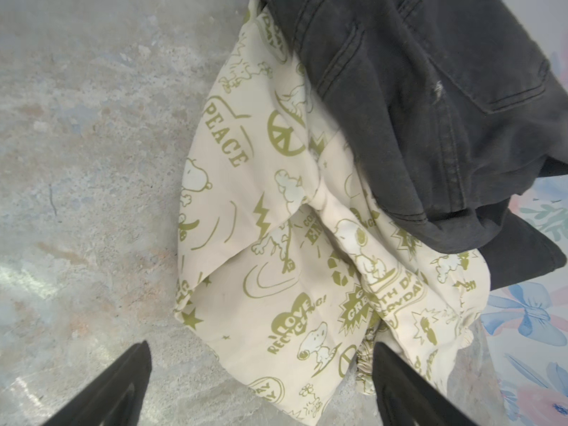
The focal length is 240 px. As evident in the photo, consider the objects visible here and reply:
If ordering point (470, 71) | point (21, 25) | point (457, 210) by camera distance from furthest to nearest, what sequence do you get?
point (457, 210) → point (470, 71) → point (21, 25)

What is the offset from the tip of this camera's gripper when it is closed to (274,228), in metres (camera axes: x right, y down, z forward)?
(0.004, -0.044, 0.062)

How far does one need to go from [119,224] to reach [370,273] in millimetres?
188

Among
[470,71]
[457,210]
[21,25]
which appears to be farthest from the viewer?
[457,210]

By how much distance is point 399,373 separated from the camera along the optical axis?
0.078 m

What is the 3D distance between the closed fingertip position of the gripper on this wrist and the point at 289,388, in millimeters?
139

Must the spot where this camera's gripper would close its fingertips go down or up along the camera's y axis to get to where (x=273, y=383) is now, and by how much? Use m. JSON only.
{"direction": "down", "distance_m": 0.077}

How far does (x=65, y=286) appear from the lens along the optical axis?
0.142 m

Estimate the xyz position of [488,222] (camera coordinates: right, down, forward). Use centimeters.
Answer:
(21.9, 1.0, 28.4)

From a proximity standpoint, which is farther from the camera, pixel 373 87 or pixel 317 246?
pixel 317 246

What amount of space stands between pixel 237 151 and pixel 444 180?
0.583 ft

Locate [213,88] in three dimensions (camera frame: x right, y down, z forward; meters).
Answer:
(-0.050, -0.080, 0.162)

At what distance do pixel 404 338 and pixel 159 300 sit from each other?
0.204 meters

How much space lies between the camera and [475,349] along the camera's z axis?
0.521 m

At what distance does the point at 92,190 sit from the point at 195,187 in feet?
0.255

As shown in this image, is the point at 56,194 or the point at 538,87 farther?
the point at 538,87

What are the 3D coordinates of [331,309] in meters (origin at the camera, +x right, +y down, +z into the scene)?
(0.039, 0.077, 0.207)

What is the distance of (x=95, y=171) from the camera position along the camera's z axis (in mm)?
154

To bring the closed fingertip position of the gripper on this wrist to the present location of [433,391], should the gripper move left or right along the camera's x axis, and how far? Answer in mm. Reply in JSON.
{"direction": "right", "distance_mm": 53}

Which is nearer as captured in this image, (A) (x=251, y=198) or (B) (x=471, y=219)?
(A) (x=251, y=198)

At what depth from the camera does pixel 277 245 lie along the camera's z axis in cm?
16.3

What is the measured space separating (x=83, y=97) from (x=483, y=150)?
0.301 meters

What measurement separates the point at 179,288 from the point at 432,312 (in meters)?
0.211

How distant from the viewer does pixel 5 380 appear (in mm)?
124

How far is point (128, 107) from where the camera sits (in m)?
0.166

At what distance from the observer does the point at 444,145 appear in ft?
0.658

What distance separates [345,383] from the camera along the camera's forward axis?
0.296m
